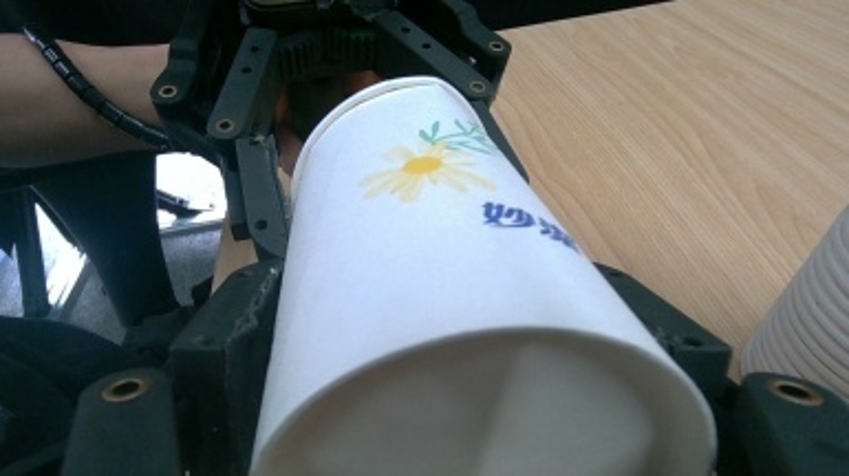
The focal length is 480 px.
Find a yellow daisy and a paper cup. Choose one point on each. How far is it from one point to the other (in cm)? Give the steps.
Yellow daisy: pixel (437, 166), depth ≈ 8.0 cm
Paper cup: pixel (479, 404), depth ≈ 6.1 cm
Difference across the image ≈ 3.4 cm
Depth difference = 8.0 - 6.1 = 1.9 cm
Total distance = √(difference across the image² + depth difference²) = √(3.4² + 1.9²) = 3.9 cm
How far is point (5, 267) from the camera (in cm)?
130.0
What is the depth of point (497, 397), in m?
0.061
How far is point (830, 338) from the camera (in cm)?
15.7
